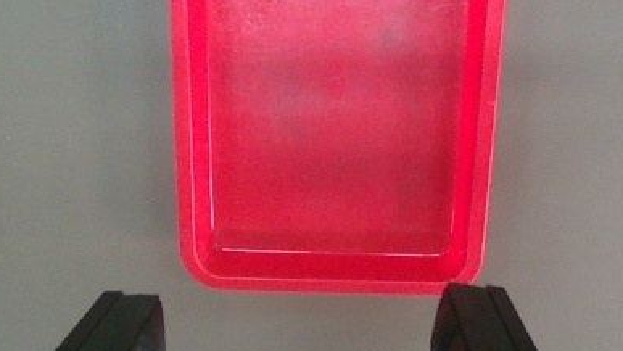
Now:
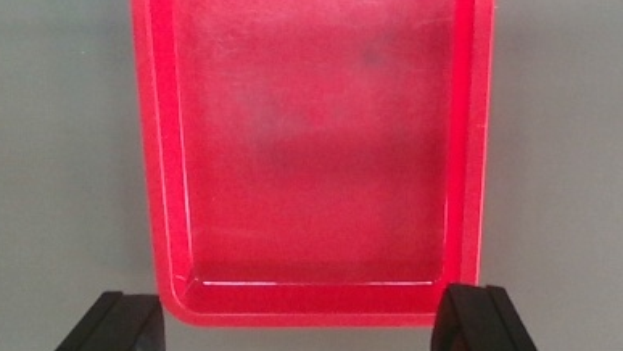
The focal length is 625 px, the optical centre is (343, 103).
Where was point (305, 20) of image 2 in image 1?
[329, 0]
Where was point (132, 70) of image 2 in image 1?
[165, 43]
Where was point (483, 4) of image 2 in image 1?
out of view
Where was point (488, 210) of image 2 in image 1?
[494, 186]
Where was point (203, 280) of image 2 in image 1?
[223, 246]
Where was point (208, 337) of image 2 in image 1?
[225, 302]
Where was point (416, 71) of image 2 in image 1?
[431, 52]
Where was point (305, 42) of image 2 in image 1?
[328, 21]
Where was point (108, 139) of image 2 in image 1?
[139, 108]
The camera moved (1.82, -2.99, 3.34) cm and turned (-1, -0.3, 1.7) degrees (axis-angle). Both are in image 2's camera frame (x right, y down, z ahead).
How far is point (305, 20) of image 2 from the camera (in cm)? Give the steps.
Match in image 1: (329, 0)
Lens distortion: small
Corrected for the turn = (329, 0) rotated by (1, 0.3, -1.7) degrees = (329, -11)
Shift in y = -11 − 20 = -31 px
Pixels from centre = -11 − 103 = -114 px
Depth = (focal length × move down − pixels from centre × move ahead) ÷ shift = (625 × (-2.99) − (-114) × 3.34) ÷ (-31) = (-1868.75 − (-380.76)) ÷ (-31) = -1487.99 ÷ (-31) = 48.0 cm
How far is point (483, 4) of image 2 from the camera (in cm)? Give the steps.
Match in image 1: out of view, so can't triangulate
Estimated depth ≈ 45.3 cm
